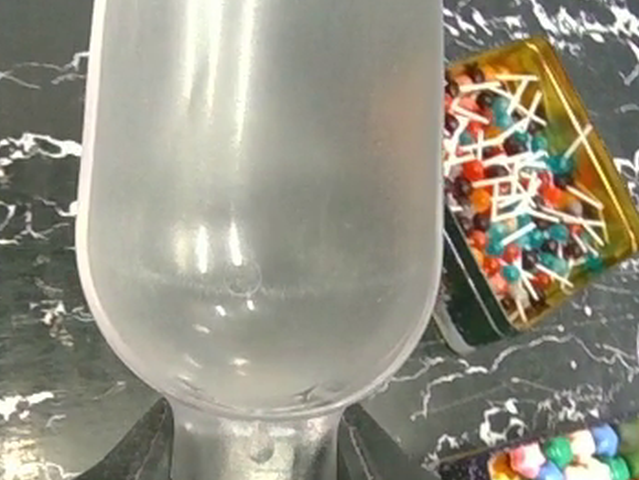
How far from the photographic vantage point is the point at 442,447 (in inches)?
18.99

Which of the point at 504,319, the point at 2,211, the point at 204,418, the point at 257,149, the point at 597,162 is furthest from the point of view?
the point at 597,162

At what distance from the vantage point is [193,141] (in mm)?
131

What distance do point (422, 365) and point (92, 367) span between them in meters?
0.209

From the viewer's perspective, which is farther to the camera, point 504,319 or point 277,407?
point 504,319

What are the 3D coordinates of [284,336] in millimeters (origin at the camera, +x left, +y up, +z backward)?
(6, -15, -124)

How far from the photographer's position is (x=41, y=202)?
1.297 feet

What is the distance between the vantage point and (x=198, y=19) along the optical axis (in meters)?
0.130

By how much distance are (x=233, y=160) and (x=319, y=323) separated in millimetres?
31

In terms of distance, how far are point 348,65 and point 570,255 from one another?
476mm

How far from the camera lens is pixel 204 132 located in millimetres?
132

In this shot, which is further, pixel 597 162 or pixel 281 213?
pixel 597 162

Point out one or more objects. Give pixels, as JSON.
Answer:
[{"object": "clear scoop", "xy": [260, 140]}]

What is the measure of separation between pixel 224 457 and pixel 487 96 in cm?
50.7

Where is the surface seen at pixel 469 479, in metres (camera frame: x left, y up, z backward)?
(-0.082, -0.132, -0.434)

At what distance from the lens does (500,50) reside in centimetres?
57.7

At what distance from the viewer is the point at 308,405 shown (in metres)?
0.118

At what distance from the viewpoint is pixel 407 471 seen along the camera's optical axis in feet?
0.334
